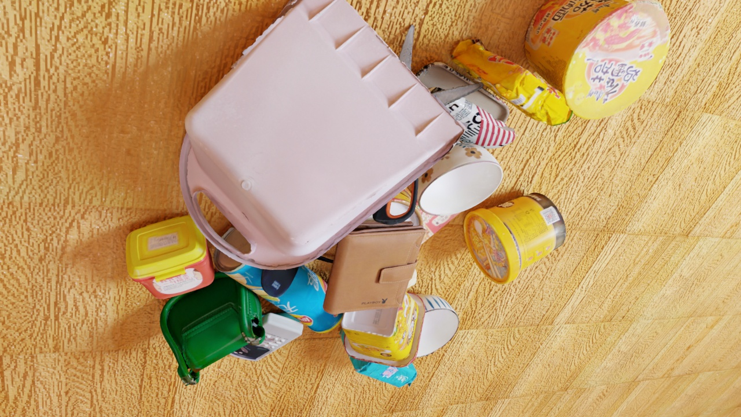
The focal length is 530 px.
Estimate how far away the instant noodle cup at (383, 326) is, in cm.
77.7
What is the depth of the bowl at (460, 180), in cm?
68.5
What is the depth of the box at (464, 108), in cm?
67.1
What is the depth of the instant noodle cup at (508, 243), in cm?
80.7
